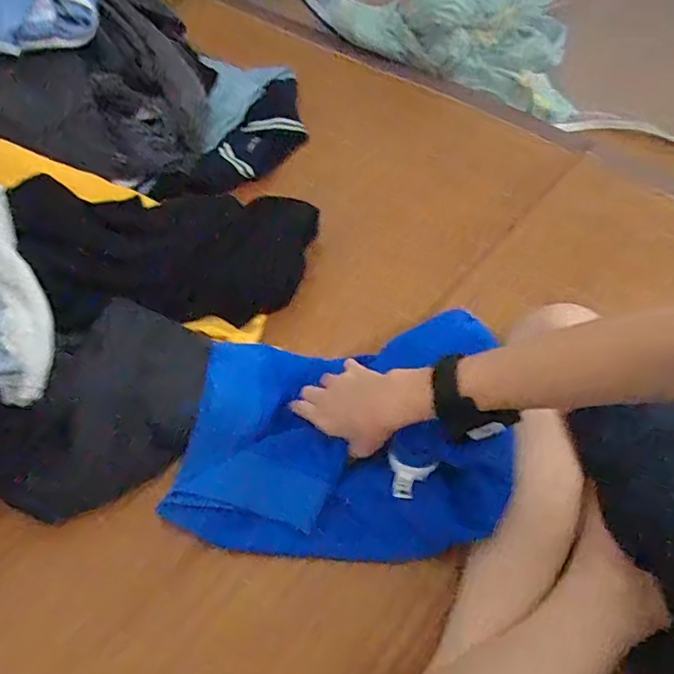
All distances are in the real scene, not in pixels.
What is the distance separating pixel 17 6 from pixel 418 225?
622 millimetres

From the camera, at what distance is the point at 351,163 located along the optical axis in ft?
2.869

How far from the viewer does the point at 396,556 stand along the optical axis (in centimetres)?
55.6

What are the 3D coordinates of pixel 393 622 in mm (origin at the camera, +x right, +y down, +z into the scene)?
(56, 284, 529)

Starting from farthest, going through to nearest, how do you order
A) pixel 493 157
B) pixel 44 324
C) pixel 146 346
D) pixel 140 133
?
1. pixel 493 157
2. pixel 140 133
3. pixel 146 346
4. pixel 44 324

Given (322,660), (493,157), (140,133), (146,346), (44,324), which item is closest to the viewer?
(322,660)

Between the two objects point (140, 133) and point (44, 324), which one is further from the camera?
point (140, 133)

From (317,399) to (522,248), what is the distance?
0.424 meters

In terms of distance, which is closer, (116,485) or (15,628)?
(15,628)

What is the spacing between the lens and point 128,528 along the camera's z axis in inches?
22.82

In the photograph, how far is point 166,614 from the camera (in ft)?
1.734

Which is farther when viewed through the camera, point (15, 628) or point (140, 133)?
point (140, 133)

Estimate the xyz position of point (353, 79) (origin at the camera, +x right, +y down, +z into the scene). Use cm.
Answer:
(3.0, -46.4, 96.1)

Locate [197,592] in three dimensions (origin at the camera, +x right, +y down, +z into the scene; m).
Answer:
(-0.142, 0.261, 0.543)

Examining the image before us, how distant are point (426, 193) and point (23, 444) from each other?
2.153 feet

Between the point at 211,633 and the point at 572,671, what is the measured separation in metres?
0.330

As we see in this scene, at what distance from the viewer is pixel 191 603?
1.760 feet

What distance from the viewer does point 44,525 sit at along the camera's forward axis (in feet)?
1.898

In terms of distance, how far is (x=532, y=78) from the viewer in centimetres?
86.9

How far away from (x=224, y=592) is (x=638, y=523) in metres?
0.412

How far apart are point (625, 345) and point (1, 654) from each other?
613mm

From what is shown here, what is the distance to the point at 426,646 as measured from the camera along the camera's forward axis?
51.7cm

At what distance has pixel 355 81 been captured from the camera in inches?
37.37
